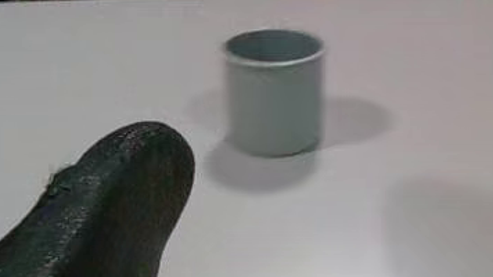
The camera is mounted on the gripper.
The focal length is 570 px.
How long is the cup at (273, 92) physically?
0.10 m
Not the length, the width: how wide is the cup at (273, 92)?
0.07 m
In this picture, how far from the camera is the cup at (273, 92)?
0.38 m
